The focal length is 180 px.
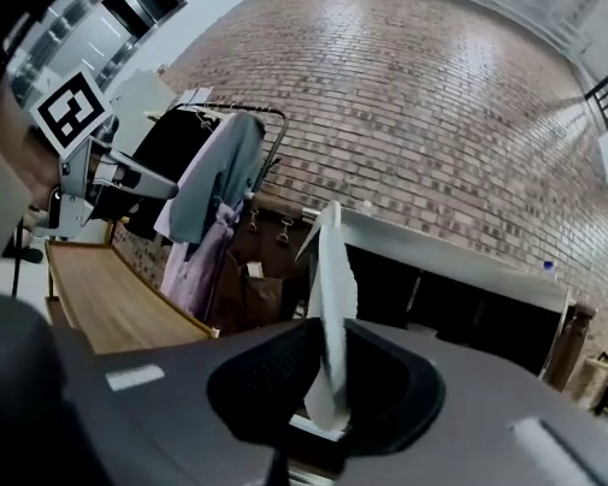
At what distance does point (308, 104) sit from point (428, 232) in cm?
103.4

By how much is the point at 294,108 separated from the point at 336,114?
0.921 feet

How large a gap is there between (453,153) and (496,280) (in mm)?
828

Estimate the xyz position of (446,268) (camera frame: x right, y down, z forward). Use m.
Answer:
(0.298, 0.063, 0.316)

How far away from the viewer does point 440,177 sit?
73.7cm

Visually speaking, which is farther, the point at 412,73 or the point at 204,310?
the point at 412,73

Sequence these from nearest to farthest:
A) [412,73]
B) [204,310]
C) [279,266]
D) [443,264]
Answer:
[443,264], [279,266], [204,310], [412,73]

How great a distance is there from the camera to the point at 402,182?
790 mm

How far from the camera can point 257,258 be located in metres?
0.50

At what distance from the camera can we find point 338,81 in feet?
2.99

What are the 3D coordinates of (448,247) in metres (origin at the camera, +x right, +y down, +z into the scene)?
(0.306, 0.016, 0.316)

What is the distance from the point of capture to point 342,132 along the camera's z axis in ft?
2.90

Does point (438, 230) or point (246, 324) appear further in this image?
point (438, 230)

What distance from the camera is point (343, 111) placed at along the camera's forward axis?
891mm

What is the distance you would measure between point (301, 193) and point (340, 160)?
0.27 m

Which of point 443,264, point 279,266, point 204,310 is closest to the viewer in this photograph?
point 443,264

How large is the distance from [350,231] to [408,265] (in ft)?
0.48

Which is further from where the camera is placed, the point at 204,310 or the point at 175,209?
the point at 204,310

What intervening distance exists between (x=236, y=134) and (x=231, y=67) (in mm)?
1329

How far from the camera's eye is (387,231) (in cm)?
36.1

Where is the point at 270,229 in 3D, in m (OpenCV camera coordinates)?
(-0.090, -0.036, 0.484)

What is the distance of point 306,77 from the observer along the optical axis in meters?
0.97

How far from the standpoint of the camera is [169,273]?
692 mm
